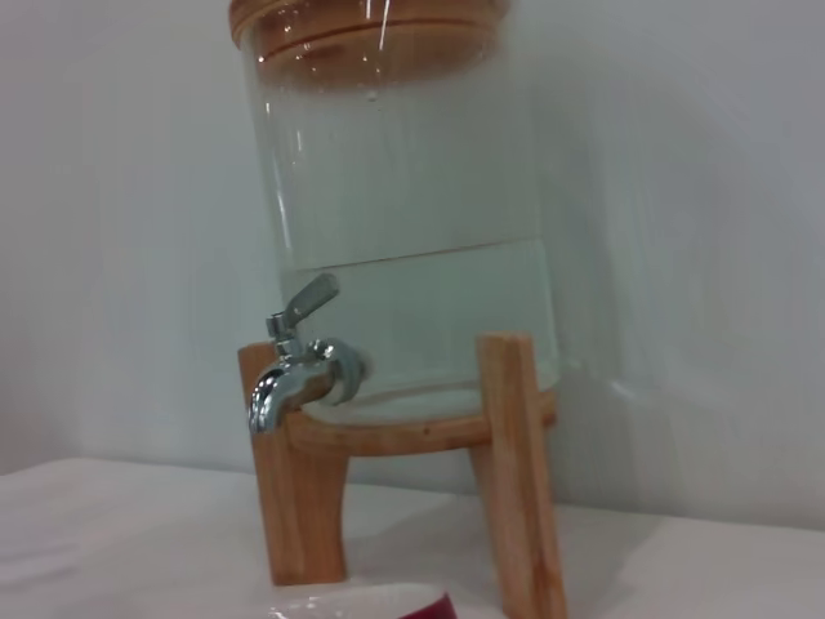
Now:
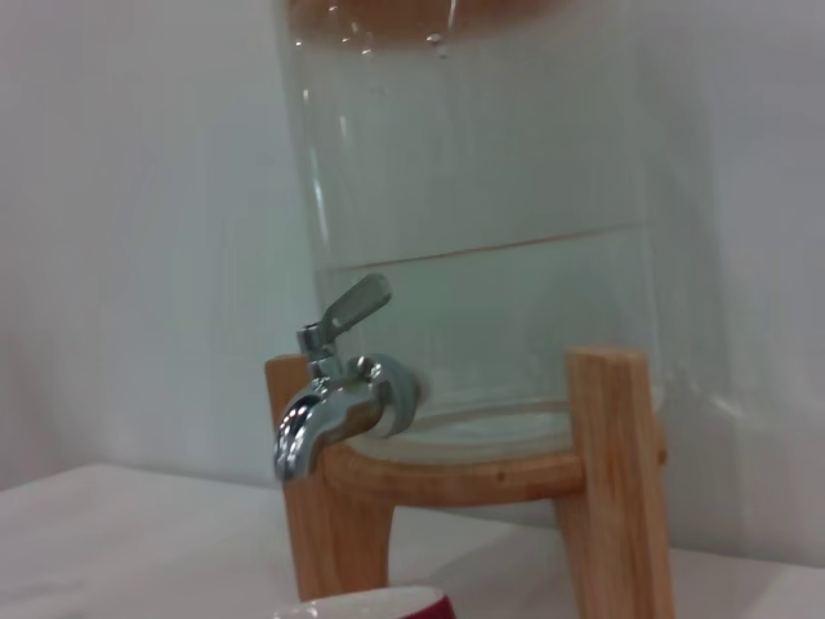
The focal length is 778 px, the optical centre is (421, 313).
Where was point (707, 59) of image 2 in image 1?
[602, 103]
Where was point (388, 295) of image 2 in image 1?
[337, 290]
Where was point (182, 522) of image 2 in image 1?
[157, 501]
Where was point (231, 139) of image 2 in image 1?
[204, 157]
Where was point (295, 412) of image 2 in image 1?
[264, 382]
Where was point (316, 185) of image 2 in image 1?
[280, 202]
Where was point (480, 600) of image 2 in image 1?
[417, 549]
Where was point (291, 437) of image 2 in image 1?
[261, 402]
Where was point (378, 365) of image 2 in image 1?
[331, 347]
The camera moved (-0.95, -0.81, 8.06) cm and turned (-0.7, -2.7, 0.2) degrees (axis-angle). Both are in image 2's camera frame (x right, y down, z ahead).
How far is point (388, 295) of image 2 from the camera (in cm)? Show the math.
In image 1: (337, 290)
Lens distortion: small
Without the rotation = (337, 290) rotated by (0.7, 2.7, -0.2) degrees = (374, 281)
Shift in x = 374 − 388 = -14 px
Pixels from centre = 374 − 421 = -47 px
Depth = (focal length × move right − pixels from centre × move ahead) ÷ shift = (778 × (-0.95) − (-47) × 8.06) ÷ (-14) = (-739.1 − (-378.82)) ÷ (-14) = -360.28 ÷ (-14) = 25.7 cm
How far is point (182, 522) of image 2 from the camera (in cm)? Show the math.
In image 1: (157, 501)
Lens distortion: small
Without the rotation = (157, 501) rotated by (0.7, 2.7, -0.2) degrees = (199, 489)
Shift in y = 489 − 522 = -33 px
Pixels from centre = 489 − 313 = 176 px
Depth = (focal length × move down − pixels from centre × move ahead) ÷ shift = (778 × (-0.81) − 176 × 8.06) ÷ (-33) = (-630.18 − 1418.56) ÷ (-33) = -2048.74 ÷ (-33) = 62.1 cm
